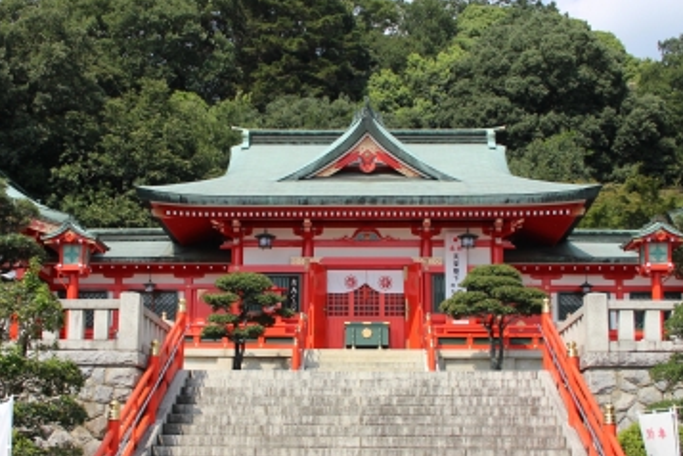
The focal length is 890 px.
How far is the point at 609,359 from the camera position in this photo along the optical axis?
511 inches

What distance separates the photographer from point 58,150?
37.5 m

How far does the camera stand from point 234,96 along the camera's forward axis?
50172mm

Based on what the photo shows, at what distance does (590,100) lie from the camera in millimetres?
43600

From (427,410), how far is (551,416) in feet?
5.76

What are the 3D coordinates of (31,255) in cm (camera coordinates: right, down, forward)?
(-572, 51, 1629)

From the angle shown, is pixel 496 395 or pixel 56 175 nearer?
pixel 496 395

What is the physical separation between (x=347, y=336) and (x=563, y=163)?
1906cm

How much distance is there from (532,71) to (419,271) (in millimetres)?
24329

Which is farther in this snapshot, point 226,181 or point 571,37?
point 571,37

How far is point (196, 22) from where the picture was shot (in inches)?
1970

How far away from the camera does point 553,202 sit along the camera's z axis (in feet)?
64.6

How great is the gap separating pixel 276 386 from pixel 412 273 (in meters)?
8.44

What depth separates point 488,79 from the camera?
44.0 m

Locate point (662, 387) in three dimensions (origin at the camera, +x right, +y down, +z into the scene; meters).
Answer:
(4.58, 2.28, 12.68)

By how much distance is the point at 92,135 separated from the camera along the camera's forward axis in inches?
1448

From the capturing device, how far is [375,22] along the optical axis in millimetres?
61656

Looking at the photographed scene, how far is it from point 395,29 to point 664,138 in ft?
80.1

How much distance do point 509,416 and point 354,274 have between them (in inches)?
367

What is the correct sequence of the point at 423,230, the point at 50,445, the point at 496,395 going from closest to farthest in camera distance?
the point at 50,445 → the point at 496,395 → the point at 423,230

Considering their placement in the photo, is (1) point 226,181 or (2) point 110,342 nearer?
(2) point 110,342

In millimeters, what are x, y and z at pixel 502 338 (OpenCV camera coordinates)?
(2968, 2039, 16426)

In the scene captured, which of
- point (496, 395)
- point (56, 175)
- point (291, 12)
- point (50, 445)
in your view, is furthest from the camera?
point (291, 12)
